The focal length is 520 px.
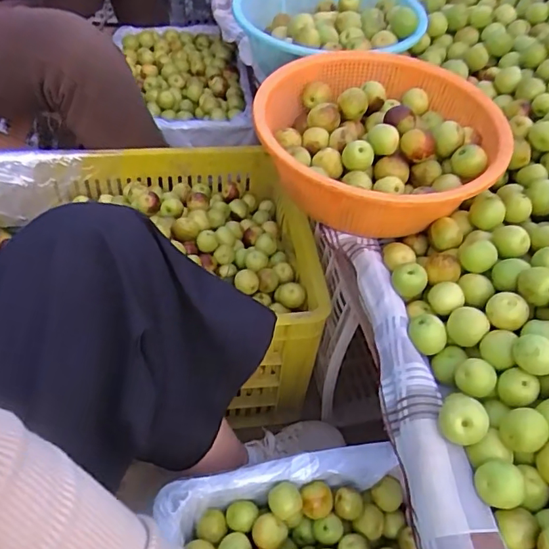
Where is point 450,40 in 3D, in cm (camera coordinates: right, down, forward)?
(27.0, -36.0, 79.4)

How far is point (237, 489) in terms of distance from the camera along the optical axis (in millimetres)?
520

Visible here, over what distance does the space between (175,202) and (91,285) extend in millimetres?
407

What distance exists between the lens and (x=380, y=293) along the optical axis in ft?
1.61

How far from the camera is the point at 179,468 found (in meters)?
0.58

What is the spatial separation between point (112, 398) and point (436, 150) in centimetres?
40.7

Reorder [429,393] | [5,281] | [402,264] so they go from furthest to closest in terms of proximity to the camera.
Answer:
1. [402,264]
2. [429,393]
3. [5,281]

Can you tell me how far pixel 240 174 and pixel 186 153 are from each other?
96mm

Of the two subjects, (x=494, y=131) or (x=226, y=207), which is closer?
(x=494, y=131)

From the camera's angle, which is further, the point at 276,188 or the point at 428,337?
the point at 276,188

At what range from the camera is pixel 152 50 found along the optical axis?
1184 millimetres

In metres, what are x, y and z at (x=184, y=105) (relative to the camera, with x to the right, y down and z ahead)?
(-0.186, -0.351, 1.073)

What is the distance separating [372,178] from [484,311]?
18.6 centimetres

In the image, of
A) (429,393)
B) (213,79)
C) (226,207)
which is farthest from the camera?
(213,79)

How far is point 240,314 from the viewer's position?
1.677 ft

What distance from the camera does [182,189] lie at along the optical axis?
32.35 inches

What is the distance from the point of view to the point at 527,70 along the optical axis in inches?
26.54

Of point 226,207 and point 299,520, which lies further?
point 226,207

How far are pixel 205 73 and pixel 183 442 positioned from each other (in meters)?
0.83

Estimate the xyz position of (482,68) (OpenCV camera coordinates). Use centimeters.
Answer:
(28.8, -28.5, 71.5)

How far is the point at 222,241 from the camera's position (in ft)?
2.47

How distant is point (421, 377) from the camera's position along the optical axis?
0.43 meters

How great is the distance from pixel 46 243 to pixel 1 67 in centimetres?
60.0
